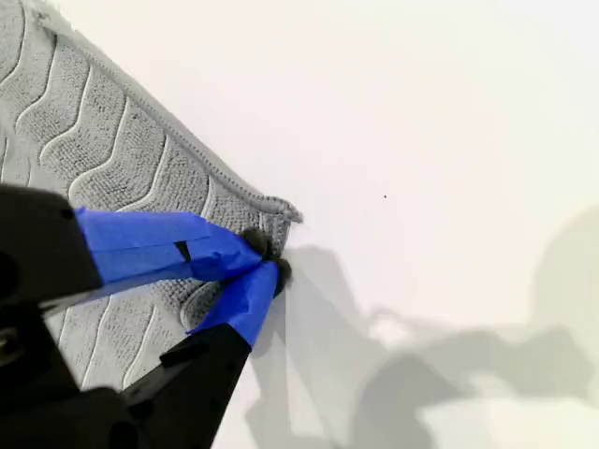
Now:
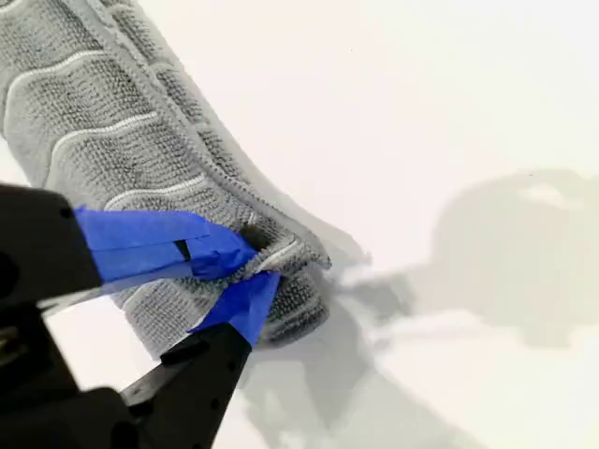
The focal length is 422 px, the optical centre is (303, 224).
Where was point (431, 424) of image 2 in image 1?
out of view
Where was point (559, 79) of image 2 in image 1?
out of view
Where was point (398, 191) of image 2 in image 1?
out of view
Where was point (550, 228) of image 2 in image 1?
out of view
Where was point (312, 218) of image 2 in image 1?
out of view
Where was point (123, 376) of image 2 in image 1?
out of view
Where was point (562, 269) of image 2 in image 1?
out of view
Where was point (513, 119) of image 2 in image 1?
out of view
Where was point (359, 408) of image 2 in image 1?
out of view
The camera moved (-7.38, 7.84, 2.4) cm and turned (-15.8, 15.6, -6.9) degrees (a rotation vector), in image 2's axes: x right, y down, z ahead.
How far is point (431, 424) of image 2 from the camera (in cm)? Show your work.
In image 1: out of view, so can't triangulate
Estimated depth ≈ 17.5 cm
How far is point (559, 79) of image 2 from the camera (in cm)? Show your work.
In image 1: out of view, so can't triangulate
Estimated depth ≈ 12.2 cm
